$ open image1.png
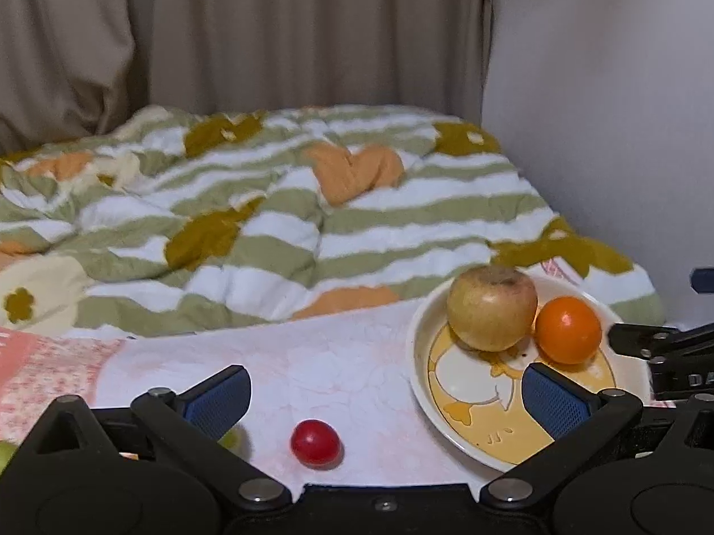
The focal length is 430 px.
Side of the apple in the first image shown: right.
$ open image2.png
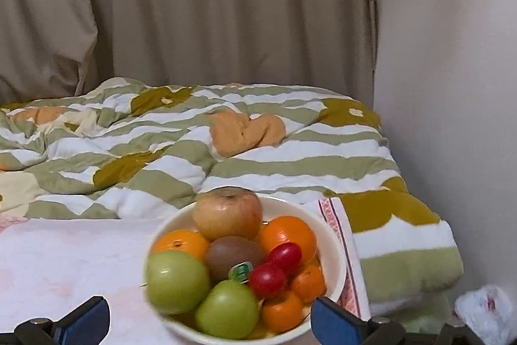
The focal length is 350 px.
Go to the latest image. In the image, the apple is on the left.
